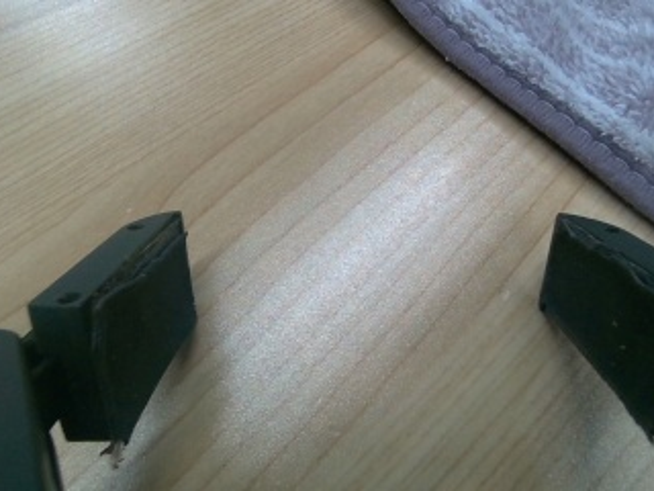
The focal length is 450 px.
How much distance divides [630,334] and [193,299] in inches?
3.40

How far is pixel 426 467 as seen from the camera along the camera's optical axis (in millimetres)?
90

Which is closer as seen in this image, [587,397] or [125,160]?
[587,397]

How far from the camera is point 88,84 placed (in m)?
0.132

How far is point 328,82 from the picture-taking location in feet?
0.434

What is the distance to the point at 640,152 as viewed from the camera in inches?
4.31

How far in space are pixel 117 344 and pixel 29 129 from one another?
0.299 feet

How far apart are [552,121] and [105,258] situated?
0.368 feet

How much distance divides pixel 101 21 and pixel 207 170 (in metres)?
0.069

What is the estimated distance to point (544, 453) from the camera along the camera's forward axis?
91 millimetres

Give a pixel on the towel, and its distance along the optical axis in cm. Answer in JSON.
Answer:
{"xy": [642, 70], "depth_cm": 11.7}

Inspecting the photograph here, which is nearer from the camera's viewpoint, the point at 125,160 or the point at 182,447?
the point at 182,447

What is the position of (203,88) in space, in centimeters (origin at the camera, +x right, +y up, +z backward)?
(-3.6, 4.6, -13.2)

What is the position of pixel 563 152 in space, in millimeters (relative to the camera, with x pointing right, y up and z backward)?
(66, 26, -121)

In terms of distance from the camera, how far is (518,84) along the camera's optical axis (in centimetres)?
12.1

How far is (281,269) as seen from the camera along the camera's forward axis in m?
0.108

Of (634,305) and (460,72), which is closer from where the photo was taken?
(634,305)

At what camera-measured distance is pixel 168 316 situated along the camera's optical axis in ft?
0.269
